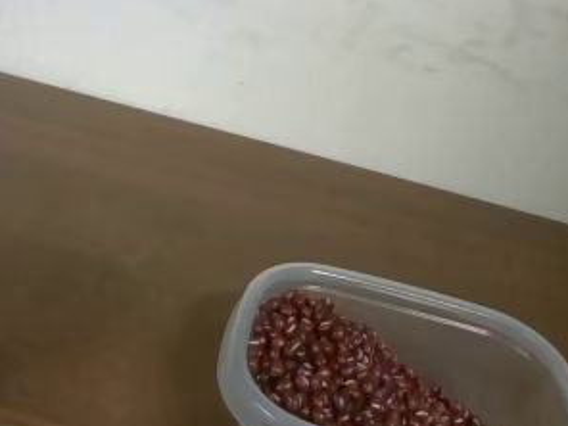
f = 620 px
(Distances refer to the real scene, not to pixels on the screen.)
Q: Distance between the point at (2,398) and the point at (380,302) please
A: 0.189 meters
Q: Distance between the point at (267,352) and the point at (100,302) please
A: 0.148 meters
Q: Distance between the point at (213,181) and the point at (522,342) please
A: 0.303 meters
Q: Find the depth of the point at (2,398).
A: 0.298 meters
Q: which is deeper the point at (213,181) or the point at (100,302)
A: the point at (213,181)
